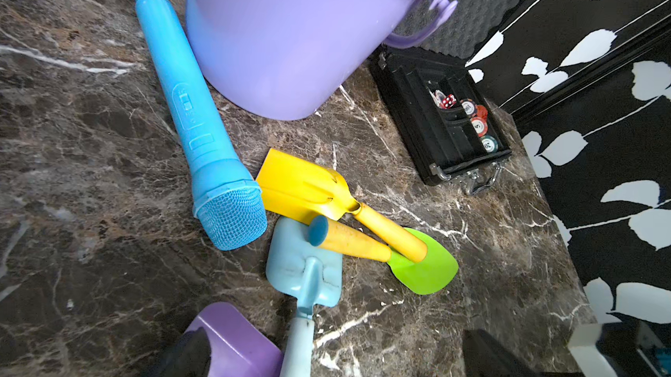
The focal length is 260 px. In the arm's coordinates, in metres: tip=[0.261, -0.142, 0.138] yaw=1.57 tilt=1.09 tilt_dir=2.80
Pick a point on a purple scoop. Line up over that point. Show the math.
Purple scoop: at (234, 363)
Spot straight below the gripper: (246, 346)
Gap right in the image ~ -0.005 m
Gap up in the image ~ -0.009 m
Image right, in the arm's axes = (cos(yaw), sin(yaw)) = (cos(1.57), sin(1.57)) = (0.001, 1.000)
Image up, in the arm's axes = (-sin(yaw), cos(yaw)) = (-1.000, 0.001)
Move = gap right * image right + gap up * image up = -0.005 * (0.001, 1.000) + (-0.009) * (-1.000, 0.001) = (0.009, -0.005) m
Goal = tip + move = (0.261, -0.142) + (0.009, -0.005) = (0.270, -0.147) m
Distance to move = sqrt(0.009**2 + (-0.005)**2) = 0.010 m
Lined up before moving (within 0.02 m)? 0.010 < 0.02, so yes
